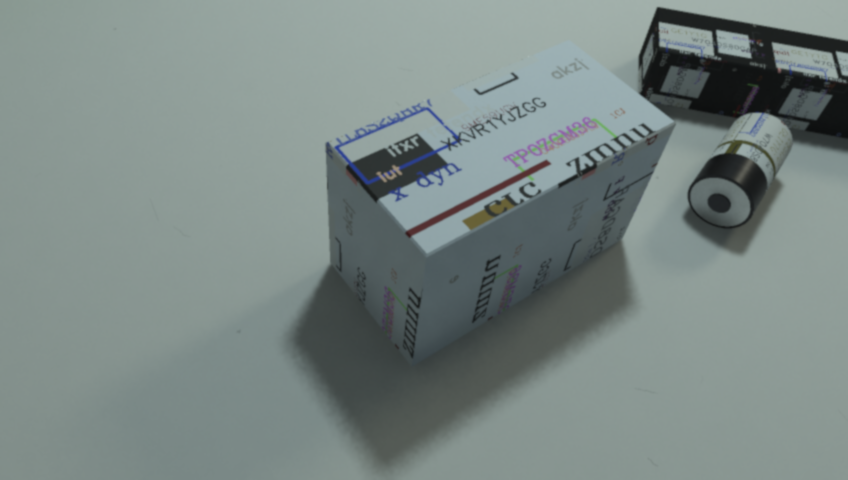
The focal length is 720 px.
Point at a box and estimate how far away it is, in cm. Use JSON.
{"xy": [487, 193], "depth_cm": 26.8}
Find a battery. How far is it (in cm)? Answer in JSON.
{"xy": [740, 170], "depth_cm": 35.4}
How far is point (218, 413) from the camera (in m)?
0.289
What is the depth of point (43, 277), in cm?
32.3
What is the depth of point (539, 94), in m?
0.306
